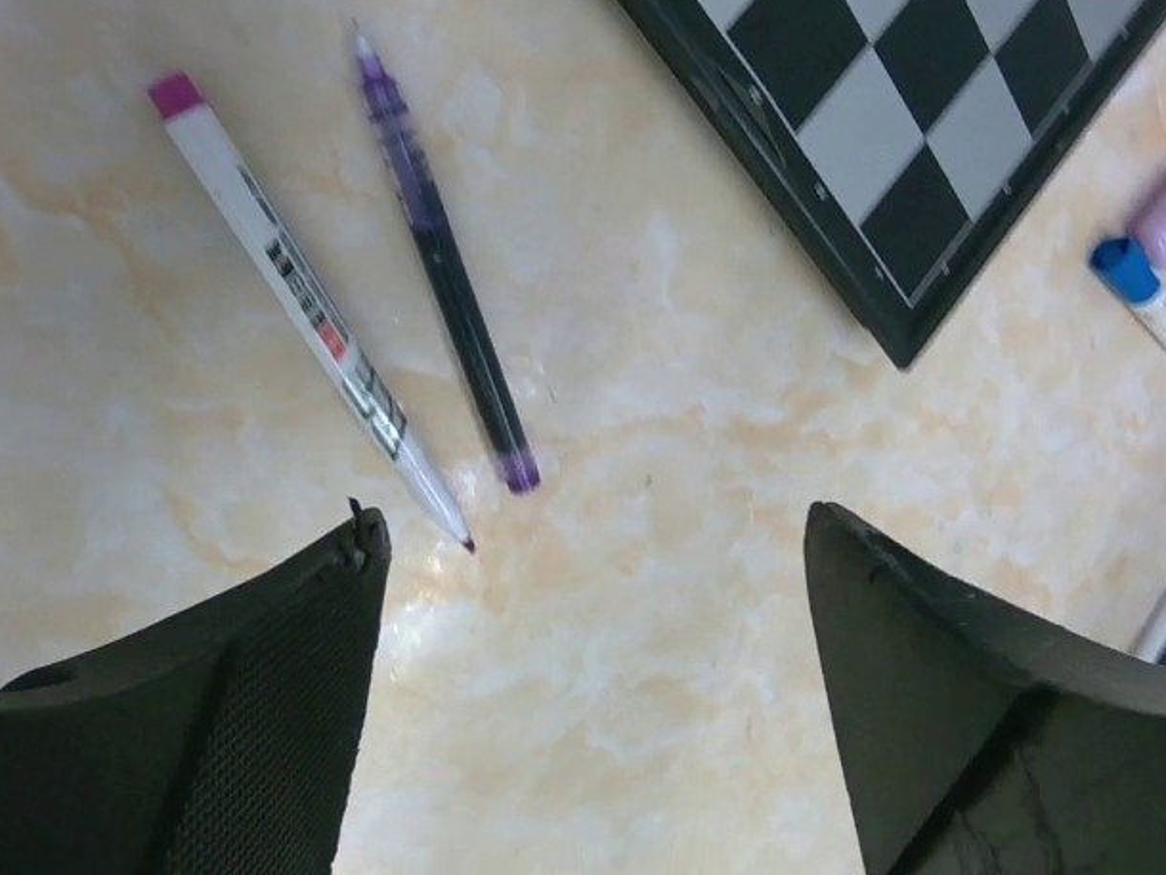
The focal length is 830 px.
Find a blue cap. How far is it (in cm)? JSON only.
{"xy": [1121, 262], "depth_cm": 32.0}
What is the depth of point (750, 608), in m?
0.29
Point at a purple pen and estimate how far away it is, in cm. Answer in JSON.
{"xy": [388, 111], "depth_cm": 18.9}
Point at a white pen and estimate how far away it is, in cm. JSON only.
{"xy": [197, 134], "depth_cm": 17.1}
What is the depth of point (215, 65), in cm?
17.7
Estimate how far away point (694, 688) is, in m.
0.29
